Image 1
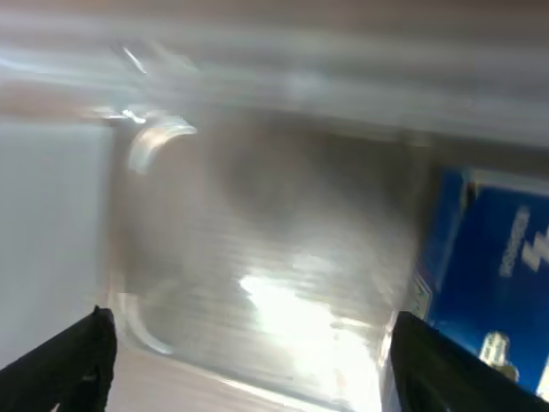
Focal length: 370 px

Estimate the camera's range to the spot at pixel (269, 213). around 14.1 centimeters
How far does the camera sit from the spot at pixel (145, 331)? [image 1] around 16.4 centimeters
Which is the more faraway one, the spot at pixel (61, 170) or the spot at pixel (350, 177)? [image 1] the spot at pixel (61, 170)
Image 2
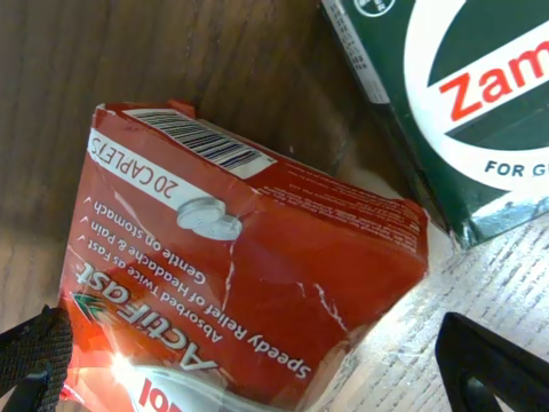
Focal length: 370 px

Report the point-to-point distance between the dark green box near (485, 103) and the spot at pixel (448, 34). around 1.5 centimeters
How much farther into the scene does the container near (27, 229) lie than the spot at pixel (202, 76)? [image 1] around 3.1 centimeters
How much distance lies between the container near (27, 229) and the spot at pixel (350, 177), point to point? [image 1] around 15.0 centimeters
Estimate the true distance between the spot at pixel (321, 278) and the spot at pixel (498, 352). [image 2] around 3.9 centimeters
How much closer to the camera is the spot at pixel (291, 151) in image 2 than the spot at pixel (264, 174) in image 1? 3.5 centimeters
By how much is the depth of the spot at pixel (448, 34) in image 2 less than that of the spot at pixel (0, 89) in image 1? 8.9 centimeters
